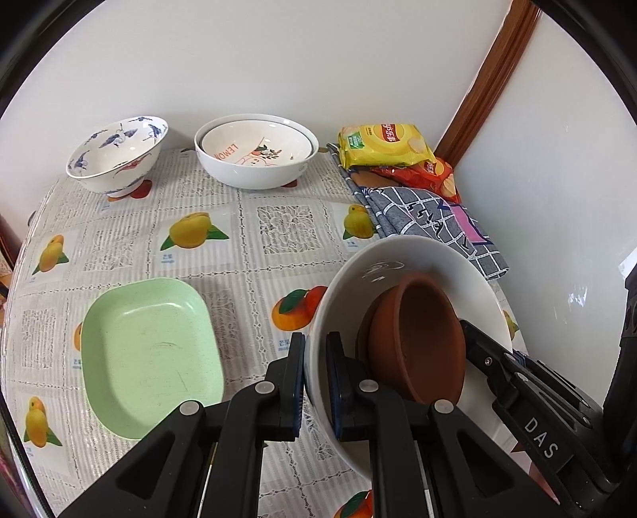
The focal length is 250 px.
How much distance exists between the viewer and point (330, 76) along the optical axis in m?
0.358

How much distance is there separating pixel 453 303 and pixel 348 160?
1.179 ft

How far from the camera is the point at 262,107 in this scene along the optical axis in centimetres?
38.0

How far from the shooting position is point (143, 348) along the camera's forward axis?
188mm

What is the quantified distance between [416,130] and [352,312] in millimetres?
461

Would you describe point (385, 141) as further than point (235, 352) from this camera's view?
Yes

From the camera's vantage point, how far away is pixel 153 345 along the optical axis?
0.193 m

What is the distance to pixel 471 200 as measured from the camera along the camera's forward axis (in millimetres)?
557

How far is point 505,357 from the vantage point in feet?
0.304

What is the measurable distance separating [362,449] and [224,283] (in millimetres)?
228

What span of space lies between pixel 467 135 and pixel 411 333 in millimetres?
667

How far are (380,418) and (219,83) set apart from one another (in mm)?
494

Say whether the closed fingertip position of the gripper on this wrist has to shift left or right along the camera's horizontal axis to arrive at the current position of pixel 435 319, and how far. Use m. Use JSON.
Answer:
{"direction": "right", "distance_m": 0.069}

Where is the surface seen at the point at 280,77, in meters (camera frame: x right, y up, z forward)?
(-0.062, 0.367, 0.336)

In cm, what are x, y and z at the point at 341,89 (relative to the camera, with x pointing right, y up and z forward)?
(5.6, 38.0, 38.9)

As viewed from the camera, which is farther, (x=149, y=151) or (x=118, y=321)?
(x=149, y=151)

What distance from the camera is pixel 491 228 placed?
0.512 meters

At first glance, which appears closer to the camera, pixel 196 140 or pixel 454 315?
pixel 454 315

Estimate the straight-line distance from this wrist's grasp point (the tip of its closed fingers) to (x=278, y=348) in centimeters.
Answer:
12.4

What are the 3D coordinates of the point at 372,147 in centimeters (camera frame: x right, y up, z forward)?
(10.7, 23.8, 39.7)

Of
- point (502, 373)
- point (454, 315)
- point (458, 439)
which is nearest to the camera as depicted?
point (458, 439)

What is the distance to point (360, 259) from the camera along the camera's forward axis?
0.339 feet

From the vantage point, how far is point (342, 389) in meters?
0.076

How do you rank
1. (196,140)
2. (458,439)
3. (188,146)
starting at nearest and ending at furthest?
(458,439) → (196,140) → (188,146)

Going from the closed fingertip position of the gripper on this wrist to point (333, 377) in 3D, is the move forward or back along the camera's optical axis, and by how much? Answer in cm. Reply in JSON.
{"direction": "back", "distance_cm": 4.8}

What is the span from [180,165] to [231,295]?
0.901ft

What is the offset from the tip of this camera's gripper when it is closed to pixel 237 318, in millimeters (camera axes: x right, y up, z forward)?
(-81, -9, 116)
